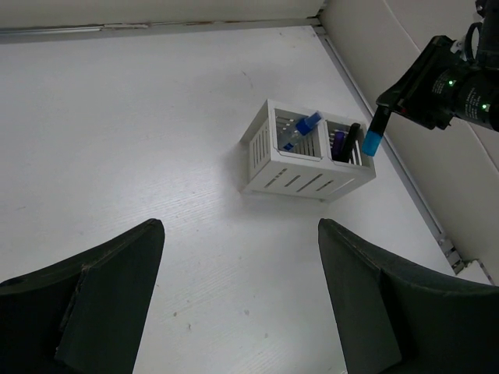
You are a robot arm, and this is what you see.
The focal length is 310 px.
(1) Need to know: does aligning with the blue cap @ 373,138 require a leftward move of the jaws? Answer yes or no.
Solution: No.
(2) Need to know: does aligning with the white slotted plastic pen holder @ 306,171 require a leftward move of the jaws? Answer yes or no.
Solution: No.
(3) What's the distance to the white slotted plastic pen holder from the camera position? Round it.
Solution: ~0.46 meters.
